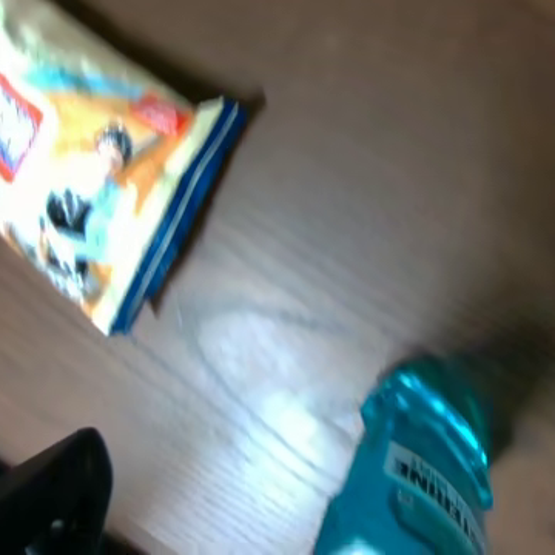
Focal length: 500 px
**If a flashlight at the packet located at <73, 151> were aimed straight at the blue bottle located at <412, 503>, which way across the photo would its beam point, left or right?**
right

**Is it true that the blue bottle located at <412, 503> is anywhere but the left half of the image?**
yes

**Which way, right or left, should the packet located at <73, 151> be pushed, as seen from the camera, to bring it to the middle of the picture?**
right

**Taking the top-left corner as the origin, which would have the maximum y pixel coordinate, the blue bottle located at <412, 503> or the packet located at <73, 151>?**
the blue bottle

